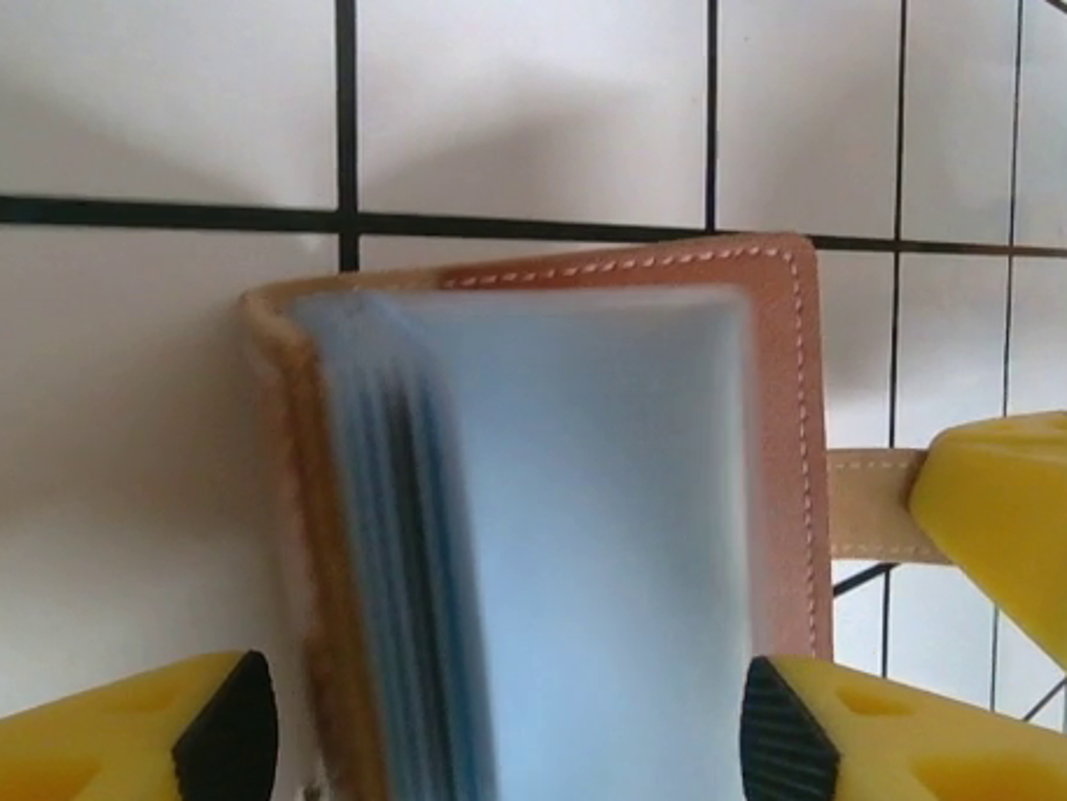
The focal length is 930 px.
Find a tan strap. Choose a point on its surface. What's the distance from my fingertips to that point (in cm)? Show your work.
Where the fingertips would meet: at (509, 696), depth ≈ 9.4 cm
Tan strap: at (869, 484), depth ≈ 16.9 cm
Forward = object depth − fingertip depth = 16.9 − 9.4 = 7.5 cm
Right of the fingertips ≈ 6.7 cm
Down from the fingertips ≈ -1.1 cm
Distance = √(forward² + right² + down²) = √(7.5² + 6.7² + (-1.1)²) = 10.1 cm
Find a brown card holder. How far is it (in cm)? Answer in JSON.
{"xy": [771, 267], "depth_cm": 14.0}
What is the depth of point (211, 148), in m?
0.130
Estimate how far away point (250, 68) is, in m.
0.133
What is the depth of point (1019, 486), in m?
0.151
